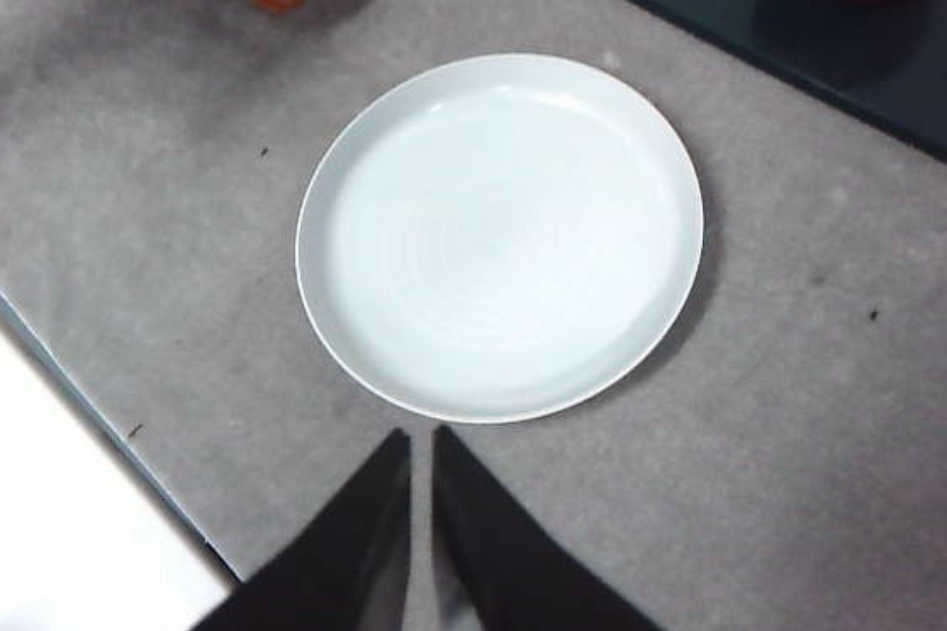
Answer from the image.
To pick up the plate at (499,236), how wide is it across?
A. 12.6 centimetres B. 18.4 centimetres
B
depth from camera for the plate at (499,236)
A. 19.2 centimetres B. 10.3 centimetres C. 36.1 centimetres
C
